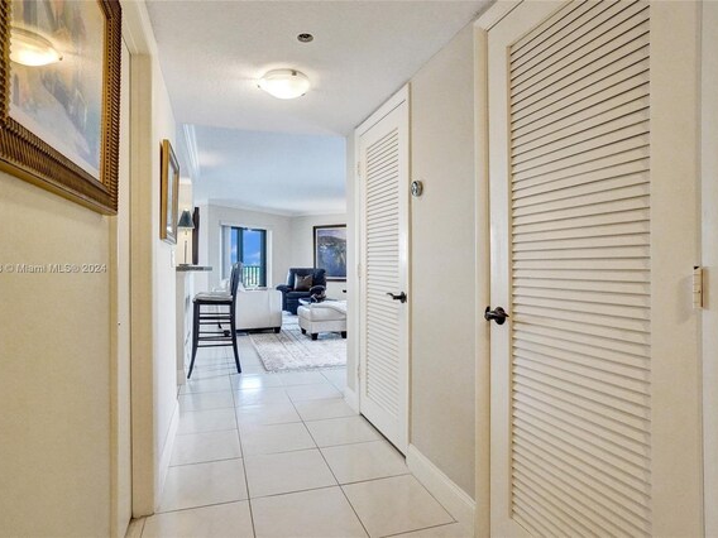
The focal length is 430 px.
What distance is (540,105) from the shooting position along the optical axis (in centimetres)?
141

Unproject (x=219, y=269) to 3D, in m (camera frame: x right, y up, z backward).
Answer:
(-2.89, -0.01, -8.77)

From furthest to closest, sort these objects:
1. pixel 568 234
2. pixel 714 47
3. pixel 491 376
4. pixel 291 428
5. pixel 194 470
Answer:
pixel 291 428
pixel 194 470
pixel 491 376
pixel 568 234
pixel 714 47

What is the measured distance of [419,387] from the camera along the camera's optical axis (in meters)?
2.26

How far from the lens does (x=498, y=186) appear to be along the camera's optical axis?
1.60 m

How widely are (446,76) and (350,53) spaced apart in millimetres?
475

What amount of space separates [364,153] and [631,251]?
215 centimetres

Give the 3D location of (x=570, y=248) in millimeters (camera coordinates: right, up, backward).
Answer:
(630, 62, -1288)

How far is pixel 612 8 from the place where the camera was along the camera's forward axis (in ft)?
3.80

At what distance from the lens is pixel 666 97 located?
100 cm

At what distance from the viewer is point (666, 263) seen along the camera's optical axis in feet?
3.29

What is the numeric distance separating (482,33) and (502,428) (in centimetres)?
152

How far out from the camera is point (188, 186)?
492cm

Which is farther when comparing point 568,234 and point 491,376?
point 491,376

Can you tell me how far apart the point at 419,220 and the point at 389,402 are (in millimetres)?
1151

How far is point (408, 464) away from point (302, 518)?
2.25 ft

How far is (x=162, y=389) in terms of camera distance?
2.26 m

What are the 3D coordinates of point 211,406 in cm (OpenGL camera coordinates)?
(-111, -103, -319)

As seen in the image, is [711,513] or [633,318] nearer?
[711,513]

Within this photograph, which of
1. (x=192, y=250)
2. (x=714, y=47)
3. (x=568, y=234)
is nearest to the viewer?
(x=714, y=47)

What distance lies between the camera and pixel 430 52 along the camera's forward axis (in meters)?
2.05

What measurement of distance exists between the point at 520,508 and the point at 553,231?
0.96 meters

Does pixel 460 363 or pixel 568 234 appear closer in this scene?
pixel 568 234
